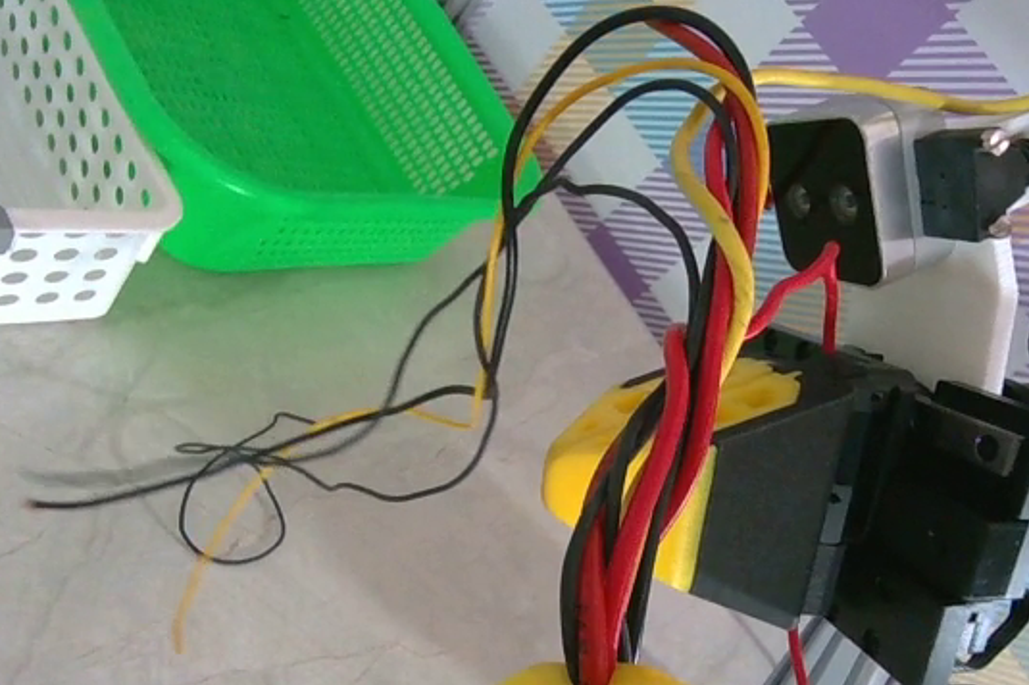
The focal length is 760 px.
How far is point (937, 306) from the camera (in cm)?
18.6
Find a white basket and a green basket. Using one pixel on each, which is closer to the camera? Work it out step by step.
White basket: at (83, 193), depth: about 34.8 cm
Green basket: at (326, 126), depth: about 53.4 cm
Comparison: 34.8 < 53.4
Closer to the camera: white basket
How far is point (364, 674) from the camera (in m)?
0.35
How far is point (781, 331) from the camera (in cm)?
21.8
